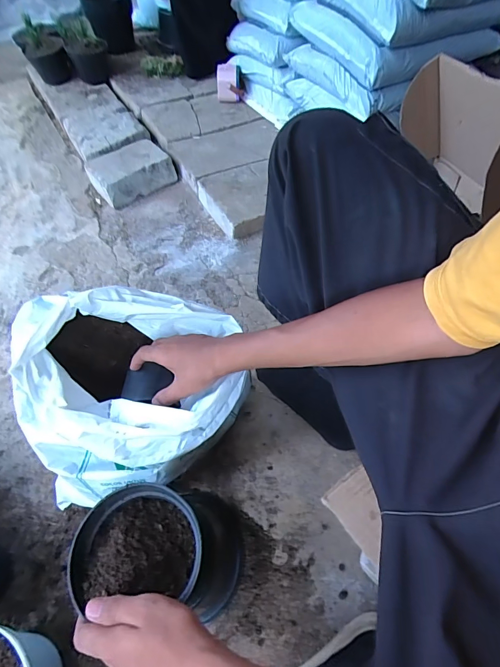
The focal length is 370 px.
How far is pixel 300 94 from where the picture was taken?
1014 millimetres

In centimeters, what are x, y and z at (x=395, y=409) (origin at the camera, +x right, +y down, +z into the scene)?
(15.0, 7.8, 38.5)

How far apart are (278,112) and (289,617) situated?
120.2 cm

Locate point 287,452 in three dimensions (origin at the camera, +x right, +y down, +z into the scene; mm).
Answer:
(63, 204, 639)

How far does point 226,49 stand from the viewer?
3.702ft

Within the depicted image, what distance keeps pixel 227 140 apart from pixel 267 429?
841 mm

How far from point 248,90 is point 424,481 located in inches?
48.10

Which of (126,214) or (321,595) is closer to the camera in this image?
(321,595)

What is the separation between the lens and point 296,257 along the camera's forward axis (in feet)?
1.42

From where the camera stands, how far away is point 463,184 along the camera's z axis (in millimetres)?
921

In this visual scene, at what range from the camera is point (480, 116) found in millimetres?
767

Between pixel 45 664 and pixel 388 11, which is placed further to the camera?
pixel 388 11

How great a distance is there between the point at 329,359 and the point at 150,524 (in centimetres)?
26.3

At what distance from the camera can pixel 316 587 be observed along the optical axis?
0.54 m

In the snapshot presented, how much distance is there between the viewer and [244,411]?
68.2 cm

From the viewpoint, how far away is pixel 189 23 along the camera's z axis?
106.7 centimetres

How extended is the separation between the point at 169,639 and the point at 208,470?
0.32 m

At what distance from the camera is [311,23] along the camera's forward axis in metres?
0.88

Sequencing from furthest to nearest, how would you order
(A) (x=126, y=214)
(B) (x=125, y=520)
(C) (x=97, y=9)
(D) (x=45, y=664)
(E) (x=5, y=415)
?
1. (C) (x=97, y=9)
2. (A) (x=126, y=214)
3. (E) (x=5, y=415)
4. (D) (x=45, y=664)
5. (B) (x=125, y=520)

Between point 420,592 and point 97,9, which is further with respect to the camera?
point 97,9

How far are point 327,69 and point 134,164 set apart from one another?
527mm

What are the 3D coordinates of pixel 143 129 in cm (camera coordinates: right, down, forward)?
(-29.2, -56.0, 102.9)

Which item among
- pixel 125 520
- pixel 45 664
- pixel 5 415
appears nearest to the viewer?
pixel 125 520
